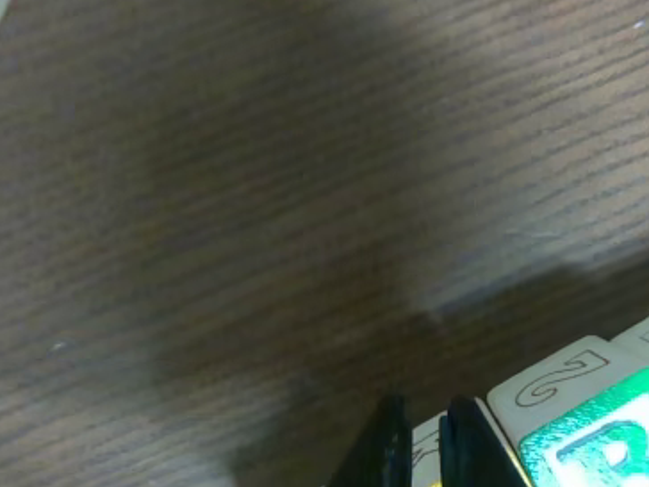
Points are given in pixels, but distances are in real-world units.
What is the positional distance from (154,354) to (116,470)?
0.088 feet

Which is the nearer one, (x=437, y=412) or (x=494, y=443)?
(x=494, y=443)

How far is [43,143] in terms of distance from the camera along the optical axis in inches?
5.34

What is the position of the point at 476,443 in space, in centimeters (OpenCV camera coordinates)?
(2.0, 2.7, 7.6)

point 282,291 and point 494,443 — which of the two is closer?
point 494,443

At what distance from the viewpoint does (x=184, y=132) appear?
0.13m

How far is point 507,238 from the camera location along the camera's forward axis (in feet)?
0.42

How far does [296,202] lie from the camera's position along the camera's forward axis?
13.2 cm

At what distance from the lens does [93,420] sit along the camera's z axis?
137 millimetres

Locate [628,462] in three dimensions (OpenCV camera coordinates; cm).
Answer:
(5.6, 4.1, 10.0)

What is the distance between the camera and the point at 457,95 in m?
0.13

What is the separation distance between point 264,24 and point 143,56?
0.089ft

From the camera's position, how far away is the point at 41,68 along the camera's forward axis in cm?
13.5

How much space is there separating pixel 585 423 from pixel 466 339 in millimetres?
35

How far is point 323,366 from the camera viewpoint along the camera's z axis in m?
0.13

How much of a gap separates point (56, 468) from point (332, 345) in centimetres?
6.5

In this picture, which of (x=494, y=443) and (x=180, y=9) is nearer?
(x=494, y=443)

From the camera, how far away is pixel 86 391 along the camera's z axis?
0.14 meters

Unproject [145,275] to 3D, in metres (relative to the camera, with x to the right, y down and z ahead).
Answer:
(-0.038, 0.007, 0.135)

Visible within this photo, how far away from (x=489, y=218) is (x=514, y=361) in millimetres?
34
